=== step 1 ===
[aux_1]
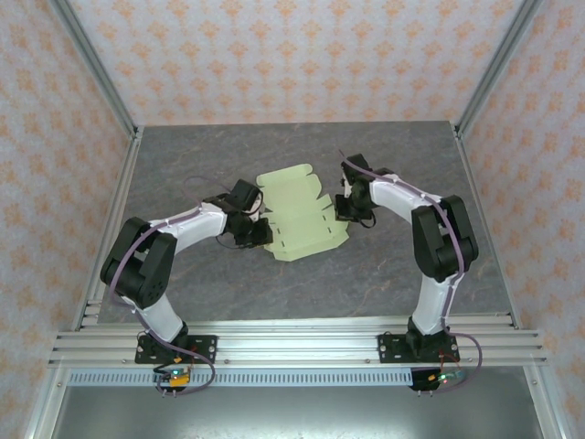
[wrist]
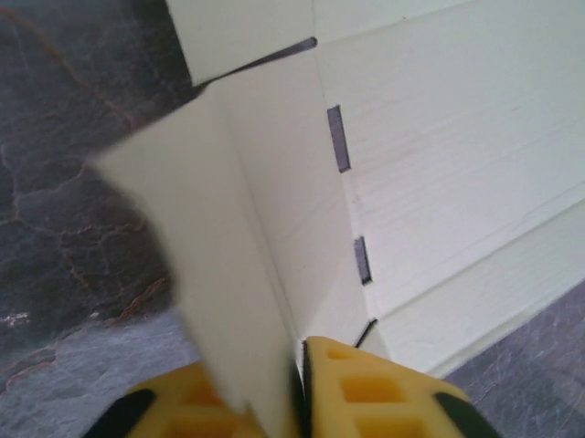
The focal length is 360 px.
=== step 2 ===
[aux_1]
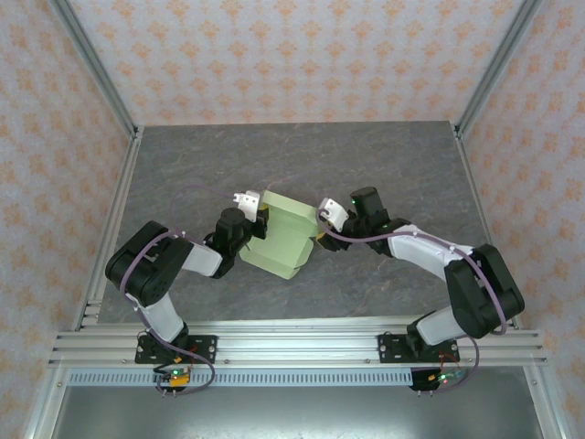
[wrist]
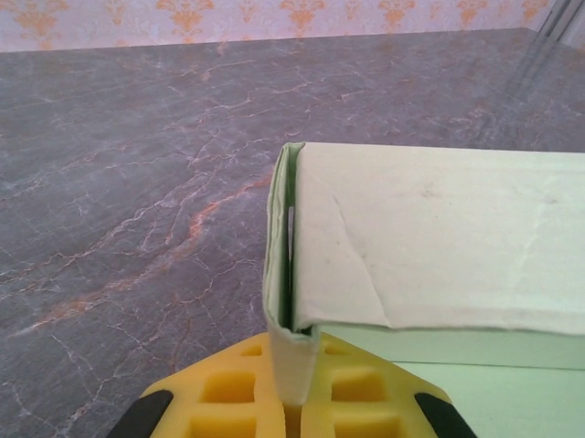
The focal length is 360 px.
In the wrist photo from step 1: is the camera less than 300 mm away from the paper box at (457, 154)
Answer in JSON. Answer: {"value": true}
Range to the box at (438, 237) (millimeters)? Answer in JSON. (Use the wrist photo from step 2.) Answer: {"value_mm": 59}
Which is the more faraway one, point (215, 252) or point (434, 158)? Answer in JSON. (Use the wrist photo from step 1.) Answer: {"value": "point (434, 158)"}
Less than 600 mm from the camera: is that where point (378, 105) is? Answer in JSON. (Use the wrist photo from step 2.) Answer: {"value": true}
